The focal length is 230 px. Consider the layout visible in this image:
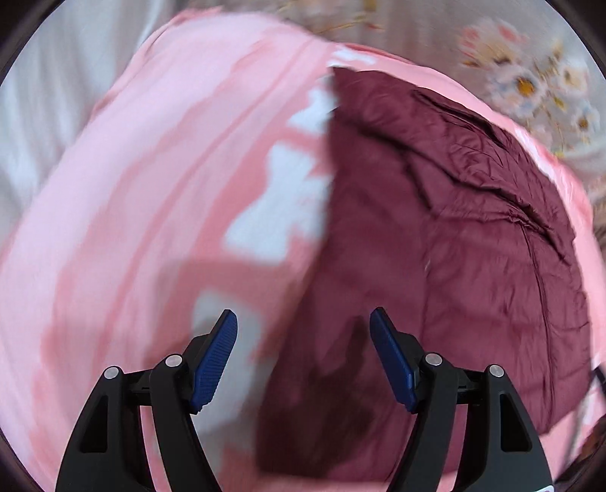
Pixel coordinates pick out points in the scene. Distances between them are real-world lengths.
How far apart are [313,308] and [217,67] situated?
37.1cm

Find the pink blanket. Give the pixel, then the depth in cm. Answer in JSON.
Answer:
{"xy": [152, 189], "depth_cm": 18.1}

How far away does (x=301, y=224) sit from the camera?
181mm

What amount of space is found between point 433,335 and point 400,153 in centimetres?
17.1

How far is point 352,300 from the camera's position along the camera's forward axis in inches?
5.55

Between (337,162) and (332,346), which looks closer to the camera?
(332,346)

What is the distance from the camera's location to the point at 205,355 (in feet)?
0.251

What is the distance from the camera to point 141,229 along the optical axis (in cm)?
16.6

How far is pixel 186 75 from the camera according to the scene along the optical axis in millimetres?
248

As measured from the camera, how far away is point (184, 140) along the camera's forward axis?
209 millimetres

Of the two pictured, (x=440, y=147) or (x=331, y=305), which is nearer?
(x=331, y=305)

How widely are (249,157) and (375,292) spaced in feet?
0.537

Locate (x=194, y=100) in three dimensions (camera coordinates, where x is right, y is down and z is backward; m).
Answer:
(-0.149, -0.209, -0.242)

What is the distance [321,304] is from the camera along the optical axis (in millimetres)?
141

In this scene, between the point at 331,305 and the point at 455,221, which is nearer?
the point at 331,305

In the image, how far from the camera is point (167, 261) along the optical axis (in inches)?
6.25

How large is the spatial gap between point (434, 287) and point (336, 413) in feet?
0.361

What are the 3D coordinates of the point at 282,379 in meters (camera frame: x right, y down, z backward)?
(-0.013, 0.075, -0.125)
